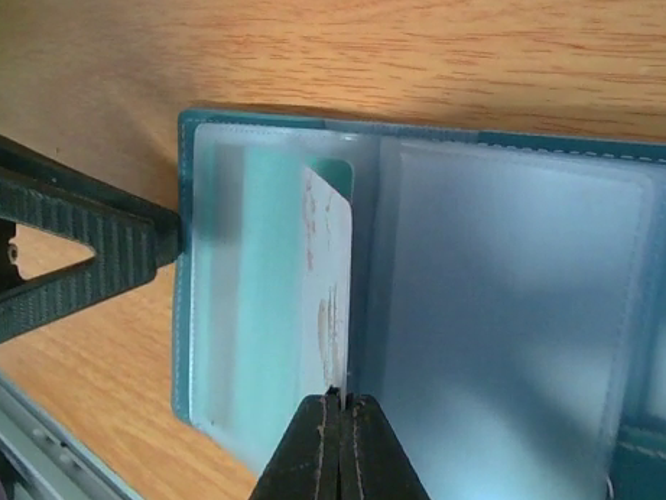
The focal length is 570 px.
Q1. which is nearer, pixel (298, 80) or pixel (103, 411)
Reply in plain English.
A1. Pretty sure it's pixel (298, 80).

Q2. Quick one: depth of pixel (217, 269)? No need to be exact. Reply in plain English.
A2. 0.16 meters from the camera.

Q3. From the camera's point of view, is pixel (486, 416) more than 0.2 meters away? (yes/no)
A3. No.

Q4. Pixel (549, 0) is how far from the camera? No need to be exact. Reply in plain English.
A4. Pixel (549, 0) sits about 0.11 meters away.

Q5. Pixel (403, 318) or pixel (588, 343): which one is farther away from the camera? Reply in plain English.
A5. Pixel (403, 318), it's more distant.

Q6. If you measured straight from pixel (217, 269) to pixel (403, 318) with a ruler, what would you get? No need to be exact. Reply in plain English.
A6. Just about 0.07 meters.

